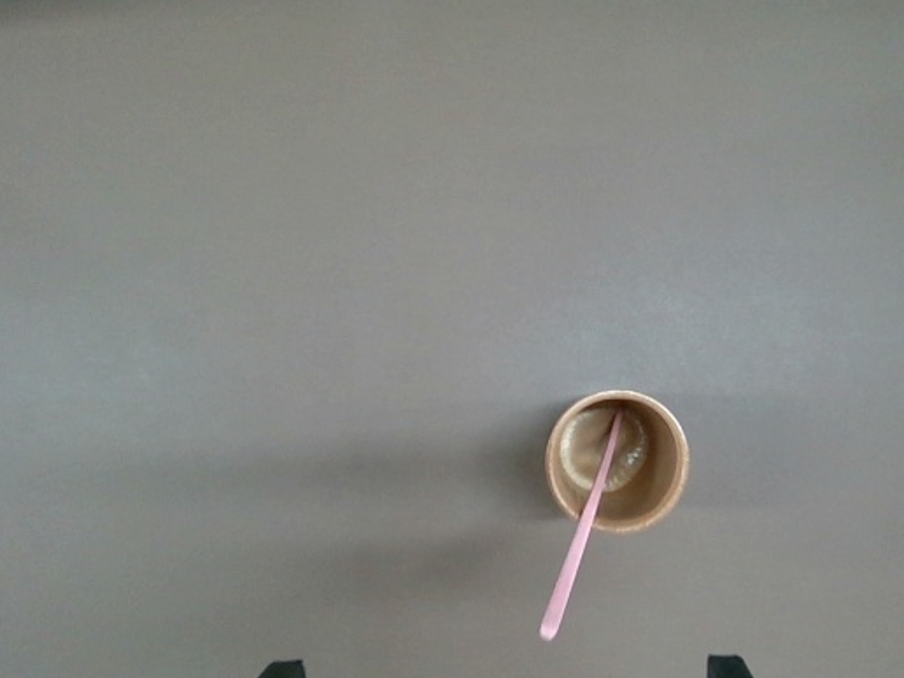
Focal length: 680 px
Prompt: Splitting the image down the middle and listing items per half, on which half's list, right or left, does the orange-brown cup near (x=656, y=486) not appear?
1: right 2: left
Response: 2

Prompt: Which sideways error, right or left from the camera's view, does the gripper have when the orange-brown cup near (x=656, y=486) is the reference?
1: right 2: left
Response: 2

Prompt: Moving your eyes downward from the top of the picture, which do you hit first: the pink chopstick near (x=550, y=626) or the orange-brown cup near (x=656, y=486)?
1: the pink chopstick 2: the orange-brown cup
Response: 2

